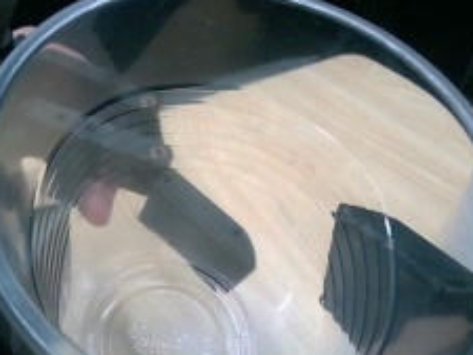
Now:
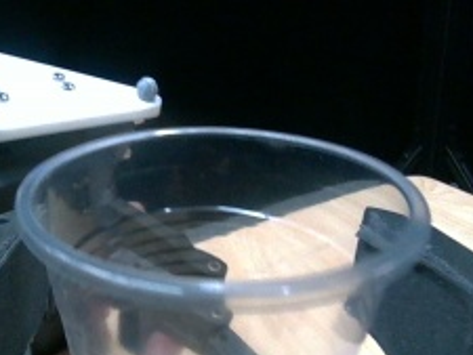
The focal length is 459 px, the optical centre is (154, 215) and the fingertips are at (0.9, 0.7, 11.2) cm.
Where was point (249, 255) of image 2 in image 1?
[183, 131]
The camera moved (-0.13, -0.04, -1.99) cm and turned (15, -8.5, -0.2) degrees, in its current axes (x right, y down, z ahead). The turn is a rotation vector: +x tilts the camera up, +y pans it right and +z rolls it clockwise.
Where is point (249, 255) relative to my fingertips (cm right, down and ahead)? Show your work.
Same point in image 1: (183, 131)
Lens distortion: small
With the camera's turn undone = (183, 131) rotated by (-15, 8.5, 0.2) degrees = (252, 252)
Disparity in x = 252 − 249 = 3 px, too small to triangulate
Depth by eye ≈ 11.6 cm
Right of the camera = (x − centre x) × depth ÷ focal length = (249 − 154) × 11.6 ÷ 459 = 2.4 cm
Down from the camera = (y − centre y) × depth ÷ focal length = (255 − 215) × 11.6 ÷ 459 = 1.0 cm
From the fingertips = (right, down, depth) − fingertips = (2.4, 1.0, 11.6) − (0.9, 0.7, 11.2) = (1.5, 0.3, 0.4) cm
Is that point where the fingertips would close? yes
